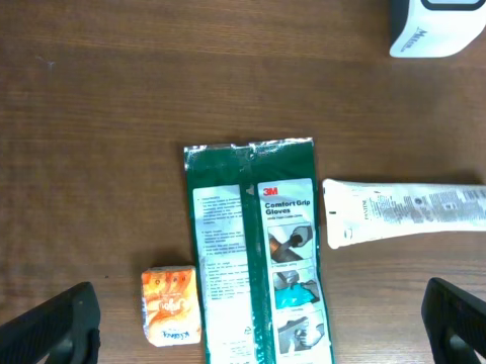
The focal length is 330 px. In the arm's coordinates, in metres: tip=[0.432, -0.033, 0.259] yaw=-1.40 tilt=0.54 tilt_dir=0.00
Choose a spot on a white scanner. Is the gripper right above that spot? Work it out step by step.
White scanner: at (436, 25)
Going straight down, the gripper lands at: (237, 233)
Error right in the picture ≈ 0.200 m
Error up in the picture ≈ 0.218 m
Picture right, in the arm's axes = (cos(yaw), sin(yaw)) = (cos(-1.40), sin(-1.40)) = (0.170, -0.985)
Picture up, in the arm's axes = (-sin(yaw), cos(yaw)) = (0.985, 0.170)
Move = error right · picture right + error up · picture up = 0.200 · (0.170, -0.985) + 0.218 · (0.985, 0.170) = (0.249, -0.160) m
Target = tip + move = (0.432, -0.033) + (0.249, -0.160) = (0.681, -0.193) m
Length of the move = √(0.249² + (-0.160)²) = 0.296 m
Lined up (within 0.02 m)? 0.296 ≥ 0.02, so no
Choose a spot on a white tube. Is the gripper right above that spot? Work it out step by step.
White tube: at (376, 211)
Going straight down, the gripper lands at: (237, 233)
Error right in the picture ≈ 0.148 m
Error up in the picture ≈ 0.024 m
Picture right, in the arm's axes = (cos(yaw), sin(yaw)) = (cos(-1.40), sin(-1.40)) = (0.170, -0.985)
Picture up, in the arm's axes = (-sin(yaw), cos(yaw)) = (0.985, 0.170)
Move = error right · picture right + error up · picture up = 0.148 · (0.170, -0.985) + 0.024 · (0.985, 0.170) = (0.049, -0.142) m
Target = tip + move = (0.432, -0.033) + (0.049, -0.142) = (0.481, -0.175) m
Length of the move = √(0.049² + (-0.142)²) = 0.150 m
Lined up (within 0.02 m)? 0.150 ≥ 0.02, so no
